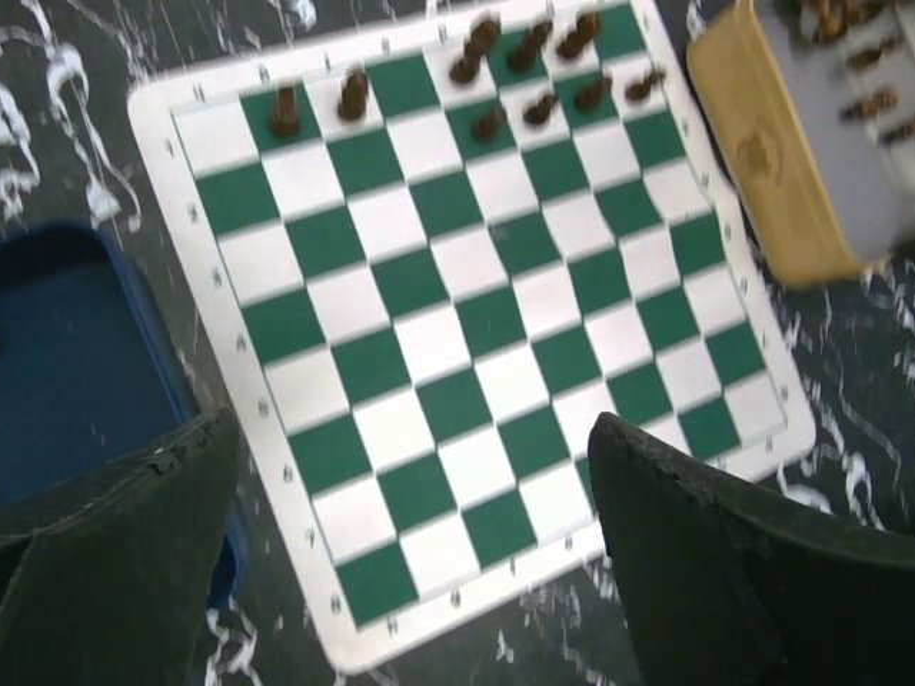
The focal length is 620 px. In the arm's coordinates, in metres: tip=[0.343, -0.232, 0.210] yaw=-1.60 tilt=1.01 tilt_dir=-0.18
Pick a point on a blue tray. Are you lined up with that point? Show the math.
Blue tray: pixel (77, 393)
Going straight down, the gripper lands at: (336, 421)
Error right in the picture ≈ -0.129 m
Error up in the picture ≈ 0.013 m
Picture right, in the arm's axes = (cos(yaw), sin(yaw)) = (cos(-1.60), sin(-1.60)) = (-0.029, -1.000)
Picture up, in the arm's axes = (-sin(yaw), cos(yaw)) = (1.000, -0.029)
Move = error right * picture right + error up * picture up = -0.129 * (-0.029, -1.000) + 0.013 * (1.000, -0.029) = (0.017, 0.129) m
Goal = tip + move = (0.343, -0.232) + (0.017, 0.129) = (0.360, -0.103) m
Distance to move = sqrt(0.017^2 + 0.129^2) = 0.130 m
Lined up (within 0.02 m)? 0.130 >= 0.02, so no
